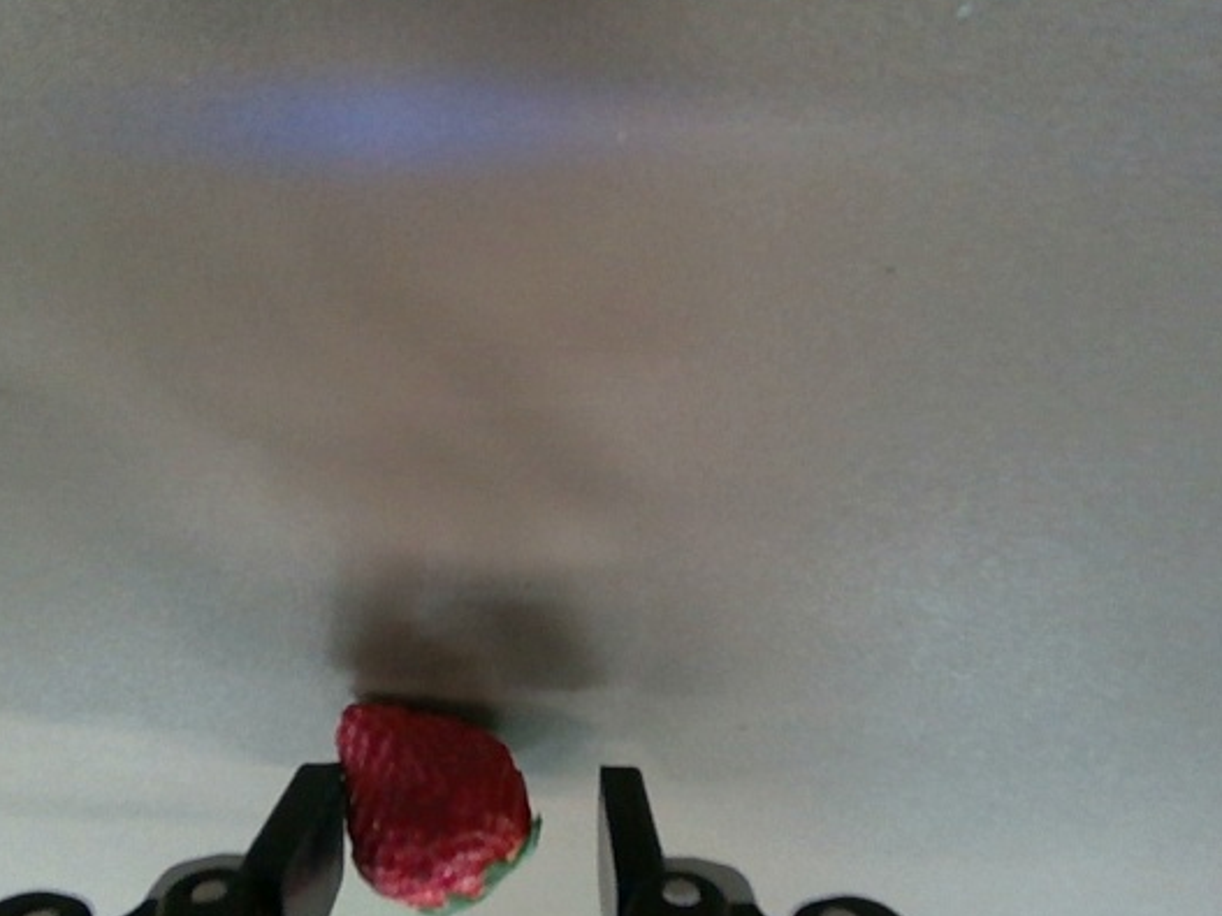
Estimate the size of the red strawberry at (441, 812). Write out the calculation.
Real span ≈ 3.3 cm
Edges: (428, 712), (455, 910)
Span in pixels = sqrt((455 - 428)^2 + (910 - 712)^2) = 200 px
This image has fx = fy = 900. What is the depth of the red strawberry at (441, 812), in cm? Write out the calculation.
Distance from the camera = focal length * real span / span in pixels = 900 * 3.3 / 200 = 14.8 cm
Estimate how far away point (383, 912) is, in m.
0.223
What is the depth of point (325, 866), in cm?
14.7
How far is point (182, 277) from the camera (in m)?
0.103
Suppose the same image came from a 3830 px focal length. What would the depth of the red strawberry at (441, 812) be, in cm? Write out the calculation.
Distance from the camera = focal length * real span / span in pixels = 3830 * 3.3 / 200 = 63.2 cm
